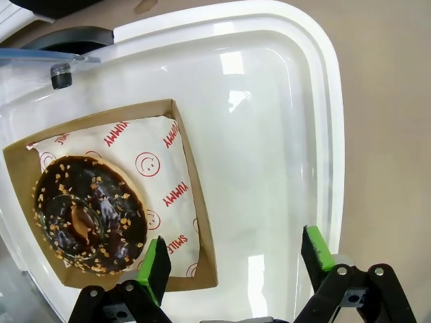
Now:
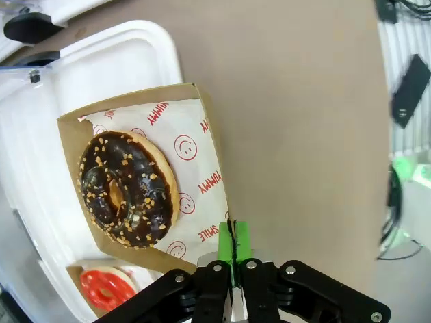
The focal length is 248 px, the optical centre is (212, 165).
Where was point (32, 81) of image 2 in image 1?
[55, 85]
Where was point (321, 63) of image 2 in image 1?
out of view
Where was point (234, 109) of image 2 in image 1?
[376, 159]
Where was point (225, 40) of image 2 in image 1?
[378, 63]
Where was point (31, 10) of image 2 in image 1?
out of view
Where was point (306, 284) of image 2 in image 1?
on the gripper
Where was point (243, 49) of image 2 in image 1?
[395, 80]
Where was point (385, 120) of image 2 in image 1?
out of view
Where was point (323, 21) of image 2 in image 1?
out of view
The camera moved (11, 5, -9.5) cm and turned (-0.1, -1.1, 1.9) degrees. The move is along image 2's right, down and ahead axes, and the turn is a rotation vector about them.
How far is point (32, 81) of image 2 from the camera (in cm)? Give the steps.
Match in image 1: (55, 85)
Lens distortion: too large to triangulate
Depth by eye ≈ 20.7 cm
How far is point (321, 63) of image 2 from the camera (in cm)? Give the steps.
Match in image 1: out of view, so can't triangulate
Depth by eye ≈ 23.9 cm
